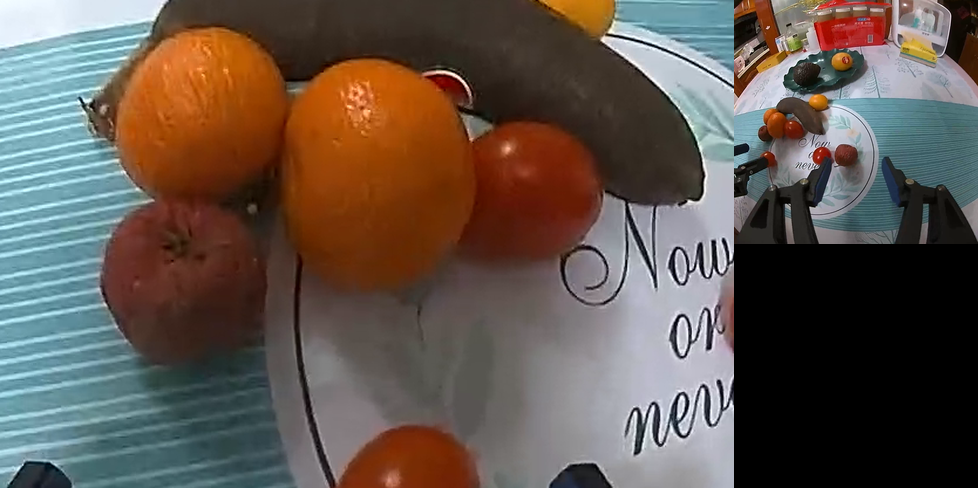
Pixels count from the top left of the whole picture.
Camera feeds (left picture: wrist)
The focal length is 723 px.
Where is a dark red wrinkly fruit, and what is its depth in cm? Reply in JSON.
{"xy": [181, 279], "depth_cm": 13.1}
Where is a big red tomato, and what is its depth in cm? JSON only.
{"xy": [533, 187], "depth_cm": 14.7}
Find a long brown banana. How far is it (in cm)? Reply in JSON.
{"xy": [422, 41], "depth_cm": 16.2}
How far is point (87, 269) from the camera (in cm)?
15.8
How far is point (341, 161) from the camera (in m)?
0.13
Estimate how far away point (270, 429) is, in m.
0.15
